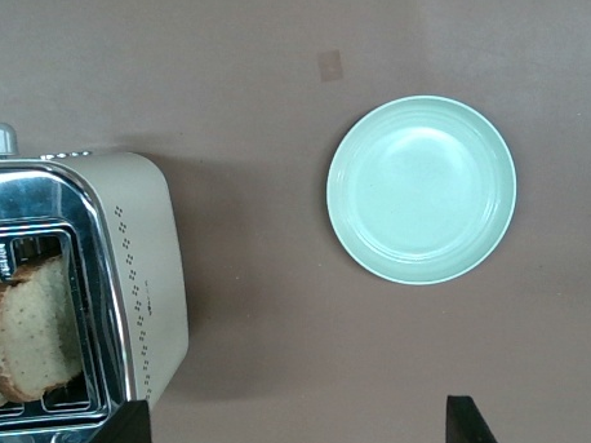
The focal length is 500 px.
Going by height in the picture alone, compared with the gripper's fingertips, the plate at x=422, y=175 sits higher.
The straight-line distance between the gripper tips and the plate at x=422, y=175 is 40.2 cm.
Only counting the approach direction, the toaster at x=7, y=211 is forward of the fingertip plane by 19.7 cm.
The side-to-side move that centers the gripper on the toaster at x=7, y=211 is 22.5 cm left.
